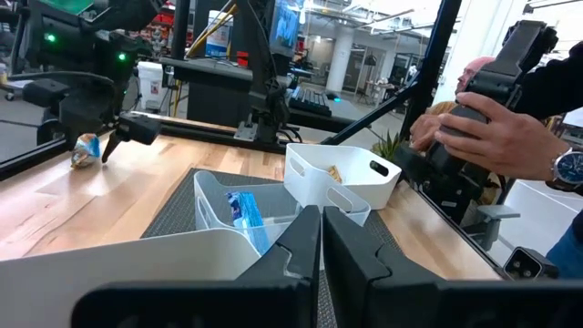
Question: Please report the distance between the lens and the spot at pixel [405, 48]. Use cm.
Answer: ~360.1 cm

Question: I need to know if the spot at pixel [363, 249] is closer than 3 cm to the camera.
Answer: No

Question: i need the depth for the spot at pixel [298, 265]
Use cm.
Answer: ~6.3 cm

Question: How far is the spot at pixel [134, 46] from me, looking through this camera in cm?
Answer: ~42.7 cm

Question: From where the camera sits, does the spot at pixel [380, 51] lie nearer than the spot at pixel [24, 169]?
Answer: No

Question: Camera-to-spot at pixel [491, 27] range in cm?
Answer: ~288.1 cm

